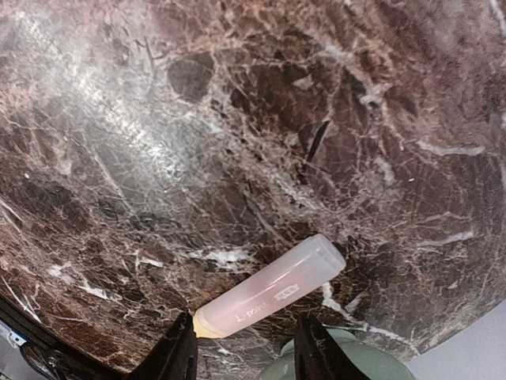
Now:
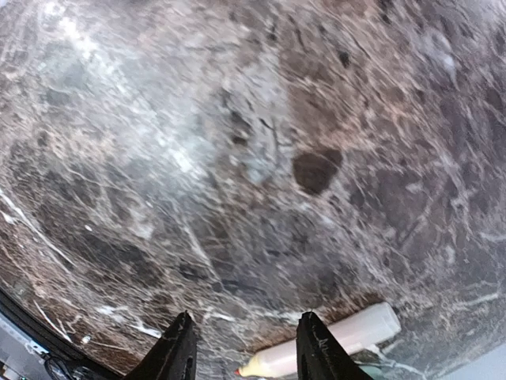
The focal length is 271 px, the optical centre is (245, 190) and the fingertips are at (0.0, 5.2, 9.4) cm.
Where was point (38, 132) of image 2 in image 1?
out of view
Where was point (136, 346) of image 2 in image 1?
[91, 314]
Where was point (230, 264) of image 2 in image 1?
[139, 192]
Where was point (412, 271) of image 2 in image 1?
[341, 193]
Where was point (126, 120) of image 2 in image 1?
[43, 67]
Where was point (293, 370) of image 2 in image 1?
[234, 327]
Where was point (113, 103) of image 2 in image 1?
[35, 55]
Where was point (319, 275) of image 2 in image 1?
[227, 198]
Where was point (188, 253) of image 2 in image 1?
[102, 185]
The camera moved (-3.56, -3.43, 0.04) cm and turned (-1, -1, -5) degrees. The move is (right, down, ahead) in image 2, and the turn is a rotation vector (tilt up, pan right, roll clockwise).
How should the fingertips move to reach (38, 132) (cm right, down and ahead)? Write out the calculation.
In image 1: out of view, so can't triangulate
Estimated depth: about 8.1 cm
Right of the camera: about -7.9 cm
Down from the camera: about -2.2 cm
Offset = (right, down, depth) - fingertips = (-7.9, -2.2, 8.1) - (0.0, 5.2, 9.4) = (-7.9, -7.4, -1.3) cm
If I closed now, would that point be between the fingertips? no
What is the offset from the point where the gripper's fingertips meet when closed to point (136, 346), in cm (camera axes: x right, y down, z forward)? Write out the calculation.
In image 1: (91, 314)
Lens distortion: too large to triangulate
Estimated depth: about 15.7 cm
Right of the camera: about -7.6 cm
Down from the camera: about 10.9 cm
Offset = (right, down, depth) - fingertips = (-7.6, 10.9, 15.7) - (0.0, 5.2, 9.4) = (-7.6, 5.7, 6.3) cm
If I closed now, would that point be between the fingertips? no
